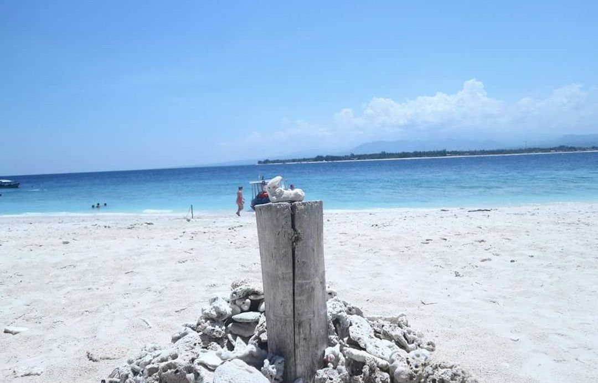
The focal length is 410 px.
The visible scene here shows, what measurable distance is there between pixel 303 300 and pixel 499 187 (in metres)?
32.0

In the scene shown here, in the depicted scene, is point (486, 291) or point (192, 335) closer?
point (192, 335)

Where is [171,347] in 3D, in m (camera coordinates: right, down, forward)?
(-1.24, 1.51, 3.96)

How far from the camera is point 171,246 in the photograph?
10477mm

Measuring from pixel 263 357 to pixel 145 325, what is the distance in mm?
2519

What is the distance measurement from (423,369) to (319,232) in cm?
152

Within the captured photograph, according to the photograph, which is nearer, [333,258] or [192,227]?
[333,258]

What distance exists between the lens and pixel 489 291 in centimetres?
638

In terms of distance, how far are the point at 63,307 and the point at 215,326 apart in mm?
3541

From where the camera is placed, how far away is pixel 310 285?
350 cm

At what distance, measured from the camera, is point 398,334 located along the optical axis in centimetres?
427

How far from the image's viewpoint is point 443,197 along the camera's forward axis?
89.1 ft

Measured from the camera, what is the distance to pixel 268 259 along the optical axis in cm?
354

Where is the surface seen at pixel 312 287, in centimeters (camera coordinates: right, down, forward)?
(12, 83, 352)

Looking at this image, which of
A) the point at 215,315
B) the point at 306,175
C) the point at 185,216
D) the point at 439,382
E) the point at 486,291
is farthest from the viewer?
the point at 306,175

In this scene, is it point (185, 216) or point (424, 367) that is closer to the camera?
point (424, 367)

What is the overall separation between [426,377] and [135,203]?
1329 inches

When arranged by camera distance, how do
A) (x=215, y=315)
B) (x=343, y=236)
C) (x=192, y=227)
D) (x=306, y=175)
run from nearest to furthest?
1. (x=215, y=315)
2. (x=343, y=236)
3. (x=192, y=227)
4. (x=306, y=175)

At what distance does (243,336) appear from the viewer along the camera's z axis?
4.18 metres

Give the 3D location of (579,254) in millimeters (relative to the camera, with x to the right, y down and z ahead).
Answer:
(5458, 1234, 7930)

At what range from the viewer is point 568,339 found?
461 centimetres

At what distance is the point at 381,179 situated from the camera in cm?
5106

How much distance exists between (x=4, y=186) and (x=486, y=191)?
67.9m
